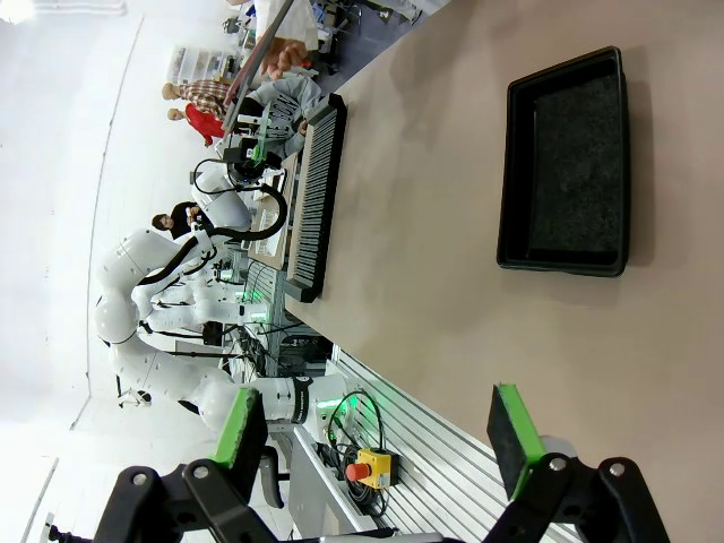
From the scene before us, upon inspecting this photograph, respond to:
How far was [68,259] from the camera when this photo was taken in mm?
4262

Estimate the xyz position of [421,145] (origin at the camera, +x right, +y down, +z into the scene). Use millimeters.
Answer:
(84, -199, 578)

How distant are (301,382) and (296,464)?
40.6 cm

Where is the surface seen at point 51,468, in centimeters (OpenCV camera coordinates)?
(-324.2, 196.6, 296.4)

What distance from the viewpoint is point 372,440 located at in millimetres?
936

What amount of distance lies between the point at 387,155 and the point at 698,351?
571 millimetres

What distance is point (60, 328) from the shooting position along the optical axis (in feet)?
14.170

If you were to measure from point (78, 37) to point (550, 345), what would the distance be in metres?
6.049

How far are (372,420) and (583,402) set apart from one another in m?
0.713

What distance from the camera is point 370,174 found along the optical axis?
2.408 ft

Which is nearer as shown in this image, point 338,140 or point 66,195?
point 338,140

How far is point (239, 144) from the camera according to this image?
0.847 metres

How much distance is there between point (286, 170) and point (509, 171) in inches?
74.25

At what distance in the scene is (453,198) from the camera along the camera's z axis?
0.500 meters

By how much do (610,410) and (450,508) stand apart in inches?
19.01

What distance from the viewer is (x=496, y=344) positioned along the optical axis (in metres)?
0.408

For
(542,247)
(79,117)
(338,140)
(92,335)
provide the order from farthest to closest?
(92,335), (79,117), (338,140), (542,247)

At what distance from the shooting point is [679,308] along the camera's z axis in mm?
229

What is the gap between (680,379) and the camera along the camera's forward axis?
22.0 centimetres

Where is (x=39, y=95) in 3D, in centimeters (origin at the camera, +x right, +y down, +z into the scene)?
(-416.4, -234.7, 359.0)

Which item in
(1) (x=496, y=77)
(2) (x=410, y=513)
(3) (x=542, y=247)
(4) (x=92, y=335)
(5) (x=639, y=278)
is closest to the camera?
(5) (x=639, y=278)

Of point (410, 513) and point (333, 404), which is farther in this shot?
point (333, 404)

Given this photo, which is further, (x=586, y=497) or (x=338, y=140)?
(x=338, y=140)
